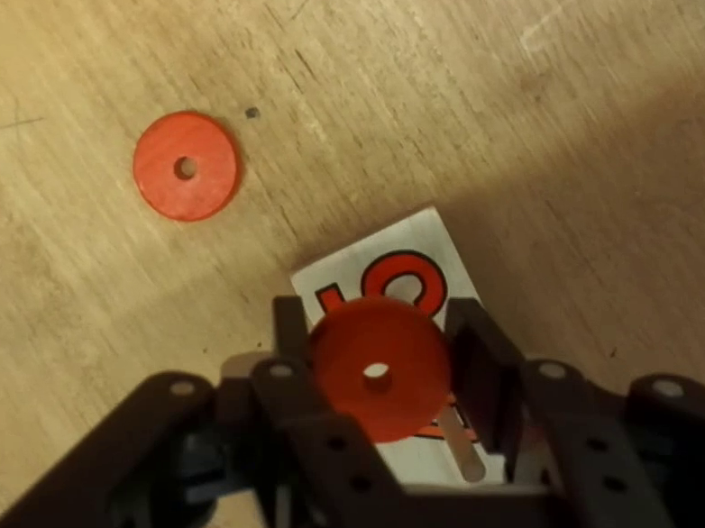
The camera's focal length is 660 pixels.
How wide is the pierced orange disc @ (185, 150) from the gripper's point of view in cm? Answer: approx. 3.6 cm
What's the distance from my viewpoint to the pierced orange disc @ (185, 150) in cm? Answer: approx. 22.1 cm
